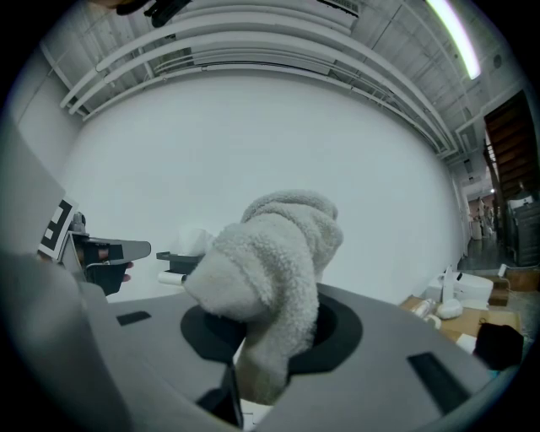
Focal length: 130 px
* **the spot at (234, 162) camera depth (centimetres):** 54.8
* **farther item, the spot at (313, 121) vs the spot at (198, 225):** spot at (313, 121)
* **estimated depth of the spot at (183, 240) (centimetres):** 38.4
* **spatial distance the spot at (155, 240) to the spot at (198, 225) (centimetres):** 21.7
